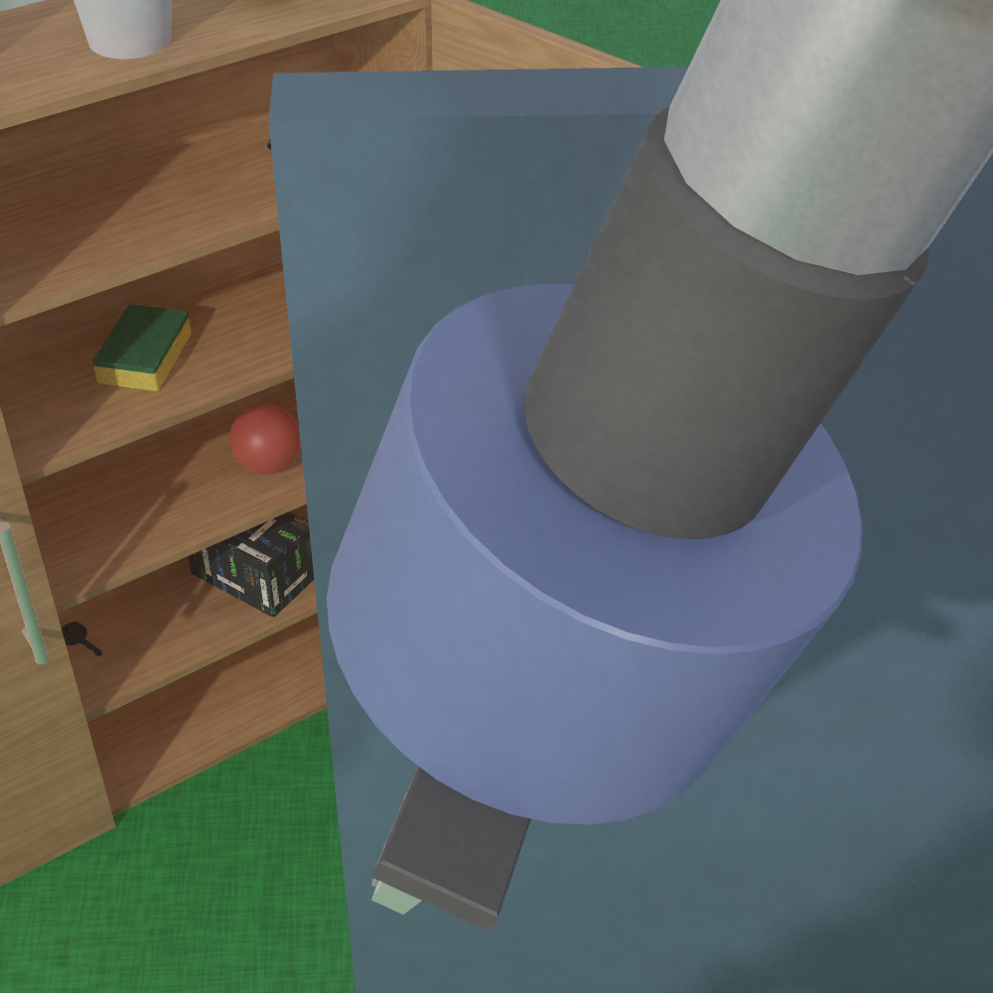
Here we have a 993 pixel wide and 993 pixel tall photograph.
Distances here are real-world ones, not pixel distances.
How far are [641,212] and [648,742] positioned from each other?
87 mm

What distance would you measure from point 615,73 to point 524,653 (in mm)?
143

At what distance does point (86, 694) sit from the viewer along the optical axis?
144.0 cm

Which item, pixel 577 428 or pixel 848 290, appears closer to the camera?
pixel 848 290

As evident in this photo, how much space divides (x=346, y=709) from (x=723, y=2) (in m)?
0.270

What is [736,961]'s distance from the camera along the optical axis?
1.741 feet

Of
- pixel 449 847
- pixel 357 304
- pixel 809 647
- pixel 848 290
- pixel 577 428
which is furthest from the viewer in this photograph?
pixel 809 647

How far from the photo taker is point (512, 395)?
0.246 meters

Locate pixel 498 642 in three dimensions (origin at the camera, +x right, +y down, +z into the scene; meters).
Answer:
(0.000, 0.023, 0.229)

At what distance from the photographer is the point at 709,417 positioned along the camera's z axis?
0.212 metres

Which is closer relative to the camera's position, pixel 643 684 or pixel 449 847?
pixel 643 684

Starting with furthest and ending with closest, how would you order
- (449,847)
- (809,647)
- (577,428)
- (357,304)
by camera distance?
(809,647)
(357,304)
(449,847)
(577,428)

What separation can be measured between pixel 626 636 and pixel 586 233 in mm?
126

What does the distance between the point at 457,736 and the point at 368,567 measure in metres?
0.032

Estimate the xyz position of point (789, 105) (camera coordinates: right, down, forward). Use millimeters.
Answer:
(36, -48, 182)

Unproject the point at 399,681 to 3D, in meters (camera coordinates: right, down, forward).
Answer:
(-0.016, 0.031, 0.248)

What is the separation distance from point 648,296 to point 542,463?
0.134 ft

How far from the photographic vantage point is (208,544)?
1.383 metres

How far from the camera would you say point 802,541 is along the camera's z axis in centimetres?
24.5

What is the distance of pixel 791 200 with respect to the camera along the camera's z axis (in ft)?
0.619

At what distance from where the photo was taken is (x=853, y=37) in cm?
17.3

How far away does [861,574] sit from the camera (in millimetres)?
397

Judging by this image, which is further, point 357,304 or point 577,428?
point 357,304
